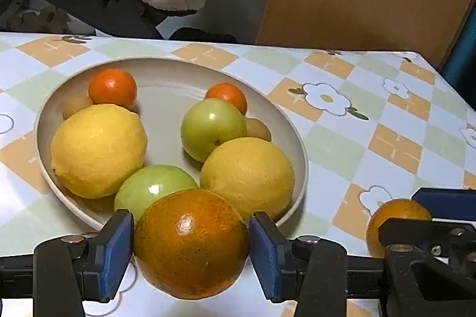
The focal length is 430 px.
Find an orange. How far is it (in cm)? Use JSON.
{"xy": [190, 244], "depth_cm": 13.5}
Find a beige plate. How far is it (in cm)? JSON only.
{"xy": [171, 85], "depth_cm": 37.2}
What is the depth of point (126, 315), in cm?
21.6
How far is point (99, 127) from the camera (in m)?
0.246
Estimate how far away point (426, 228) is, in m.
0.187
